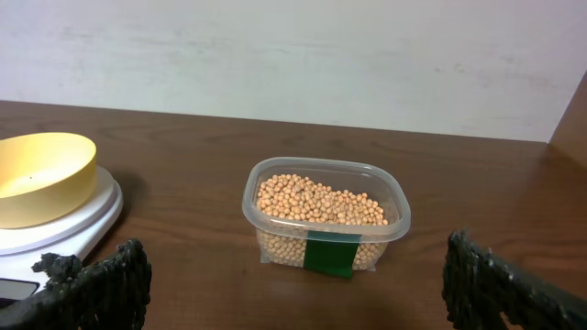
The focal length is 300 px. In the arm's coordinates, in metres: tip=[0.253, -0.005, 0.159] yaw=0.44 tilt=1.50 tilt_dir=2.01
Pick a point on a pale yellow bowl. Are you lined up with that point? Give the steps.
Pale yellow bowl: pixel (41, 177)
Where the gripper would land if lowered straight down: below the picture
Offset right in the picture ≈ -0.271 m
Offset up in the picture ≈ 0.211 m
Picture right, in the arm's axes = (cos(yaw), sin(yaw)) = (cos(0.44), sin(0.44)) = (0.905, 0.426)
Picture up, in the arm's axes = (-sin(yaw), cos(yaw)) = (-0.426, 0.905)
Move = offset right · picture right + offset up · picture up = -0.271 · (0.905, 0.426) + 0.211 · (-0.426, 0.905) = (-0.335, 0.076) m
Target = tip + move = (0.253, -0.005) + (-0.335, 0.076) = (-0.082, 0.071) m
Length of the move = √((-0.335)² + 0.076²) = 0.344 m
Lined up (within 0.02 m)? 0.344 ≥ 0.02, so no
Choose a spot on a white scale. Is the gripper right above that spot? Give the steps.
White scale: pixel (87, 225)
Where the gripper would land if lowered straight down: below the picture
Offset right in the picture ≈ -0.197 m
Offset up in the picture ≈ 0.160 m
Picture right, in the arm's axes = (cos(yaw), sin(yaw)) = (cos(0.44), sin(0.44)) = (0.905, 0.426)
Picture up, in the arm's axes = (-sin(yaw), cos(yaw)) = (-0.426, 0.905)
Move = offset right · picture right + offset up · picture up = -0.197 · (0.905, 0.426) + 0.160 · (-0.426, 0.905) = (-0.246, 0.061) m
Target = tip + move = (0.253, -0.005) + (-0.246, 0.061) = (0.007, 0.056) m
Length of the move = √((-0.246)² + 0.061²) = 0.253 m
Lined up (within 0.02 m)? 0.253 ≥ 0.02, so no
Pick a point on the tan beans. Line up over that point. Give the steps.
Tan beans: pixel (316, 201)
Where the gripper would land if lowered straight down: below the picture
Offset right in the picture ≈ 0.030 m
Offset up in the picture ≈ 0.178 m
Picture right, in the arm's axes = (cos(yaw), sin(yaw)) = (cos(0.44), sin(0.44)) = (0.905, 0.426)
Picture up, in the arm's axes = (-sin(yaw), cos(yaw)) = (-0.426, 0.905)
Move = offset right · picture right + offset up · picture up = 0.030 · (0.905, 0.426) + 0.178 · (-0.426, 0.905) = (-0.049, 0.174) m
Target = tip + move = (0.253, -0.005) + (-0.049, 0.174) = (0.204, 0.169) m
Length of the move = √((-0.049)² + 0.174²) = 0.181 m
Already lined up (within 0.02 m)? 0.181 ≥ 0.02, so no
